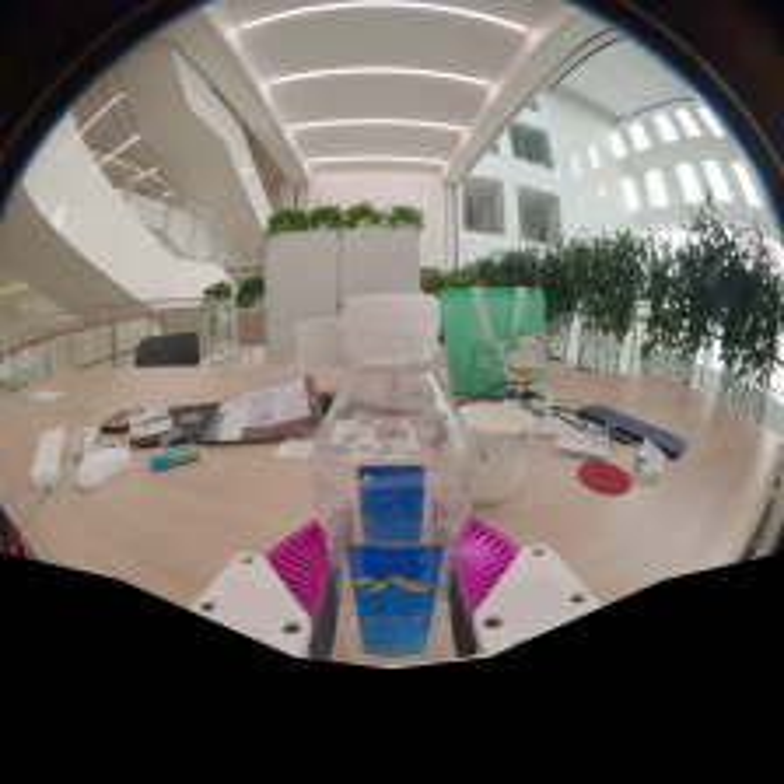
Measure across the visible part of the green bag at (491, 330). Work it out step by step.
Real size: about 21.7 cm
Edges: (491, 288), (491, 383)
Apparent size = 383 - 288 = 95 px
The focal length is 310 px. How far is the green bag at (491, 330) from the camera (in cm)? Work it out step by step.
Depth = focal length * real size / apparent size = 310 * 21.7 / 95 = 70.8 cm
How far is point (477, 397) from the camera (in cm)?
67.2
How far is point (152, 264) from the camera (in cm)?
287.7
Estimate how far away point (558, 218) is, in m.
5.413
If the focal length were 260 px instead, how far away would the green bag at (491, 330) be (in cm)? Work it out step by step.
Depth = focal length * real size / apparent size = 260 * 21.7 / 95 = 59.4 cm
